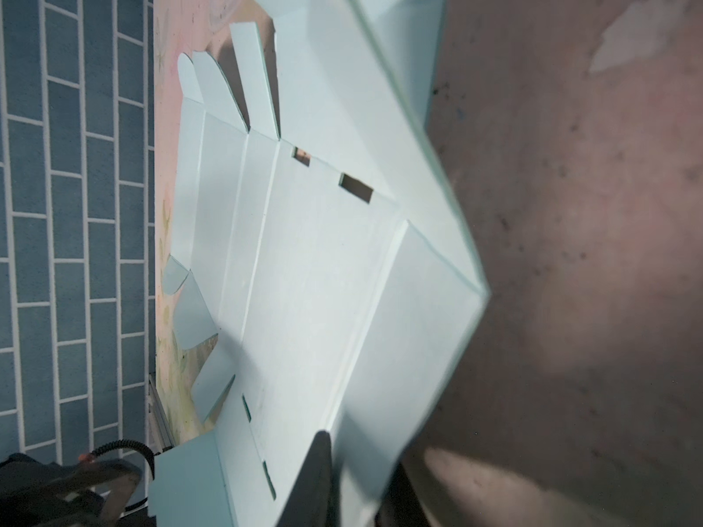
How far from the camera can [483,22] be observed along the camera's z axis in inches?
2.99

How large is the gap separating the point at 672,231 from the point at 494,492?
64mm

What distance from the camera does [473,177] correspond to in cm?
7.7

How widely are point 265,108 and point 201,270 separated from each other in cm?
16.8

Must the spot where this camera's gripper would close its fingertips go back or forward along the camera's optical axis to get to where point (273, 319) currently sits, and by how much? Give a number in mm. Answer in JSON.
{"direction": "forward", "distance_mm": 53}

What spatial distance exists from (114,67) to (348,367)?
2.114 ft

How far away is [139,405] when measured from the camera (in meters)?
0.551

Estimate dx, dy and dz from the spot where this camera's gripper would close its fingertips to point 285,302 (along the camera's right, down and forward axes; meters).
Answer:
(-0.028, -0.037, 0.044)

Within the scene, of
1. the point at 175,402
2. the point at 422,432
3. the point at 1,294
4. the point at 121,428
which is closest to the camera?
the point at 422,432

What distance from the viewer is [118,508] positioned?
5.78 inches

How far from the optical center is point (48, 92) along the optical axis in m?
0.446

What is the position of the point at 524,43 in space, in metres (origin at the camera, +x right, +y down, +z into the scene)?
(0.039, -0.046, 0.069)

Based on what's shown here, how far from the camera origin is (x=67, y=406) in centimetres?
48.2

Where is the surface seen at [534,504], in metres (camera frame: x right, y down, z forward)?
(0.041, 0.051, 0.065)

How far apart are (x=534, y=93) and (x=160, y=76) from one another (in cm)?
52.0

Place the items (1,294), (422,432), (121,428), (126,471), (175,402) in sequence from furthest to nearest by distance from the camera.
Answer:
(121,428) > (1,294) > (175,402) > (126,471) > (422,432)

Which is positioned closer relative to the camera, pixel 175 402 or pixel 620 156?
pixel 620 156

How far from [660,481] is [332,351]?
8.3 cm

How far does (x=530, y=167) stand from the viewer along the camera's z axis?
68 mm

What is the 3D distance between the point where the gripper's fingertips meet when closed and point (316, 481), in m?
0.024

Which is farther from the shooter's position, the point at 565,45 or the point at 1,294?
the point at 1,294

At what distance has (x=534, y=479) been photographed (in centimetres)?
6.5

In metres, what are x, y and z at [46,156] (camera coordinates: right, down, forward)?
(-0.460, -0.150, 0.447)

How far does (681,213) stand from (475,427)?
0.059m

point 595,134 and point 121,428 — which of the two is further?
point 121,428

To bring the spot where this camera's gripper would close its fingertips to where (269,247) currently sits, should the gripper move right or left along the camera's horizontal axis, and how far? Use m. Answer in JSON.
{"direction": "left", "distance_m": 0.039}

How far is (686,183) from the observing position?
0.166 ft
